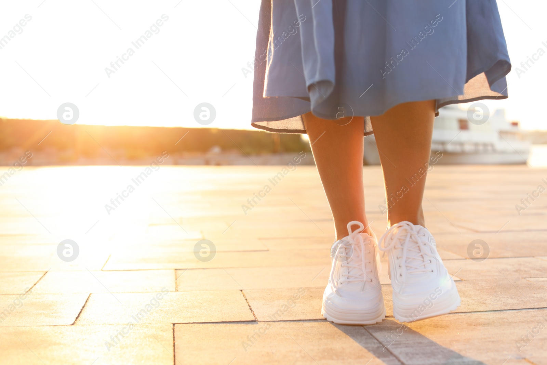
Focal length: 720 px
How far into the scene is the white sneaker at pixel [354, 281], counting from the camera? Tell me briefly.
Roughly 4 feet from the viewpoint.
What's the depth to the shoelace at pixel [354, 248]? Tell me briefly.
Somewhere near 4 feet.
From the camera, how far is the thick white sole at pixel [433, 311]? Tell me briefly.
About 4 feet from the camera.
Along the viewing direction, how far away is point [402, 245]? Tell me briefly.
4 feet from the camera.
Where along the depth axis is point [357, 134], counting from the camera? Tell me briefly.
Close to 4 feet.
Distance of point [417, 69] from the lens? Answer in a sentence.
Point [417, 69] sits about 4 feet away.
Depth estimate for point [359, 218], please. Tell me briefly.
About 4 feet from the camera.
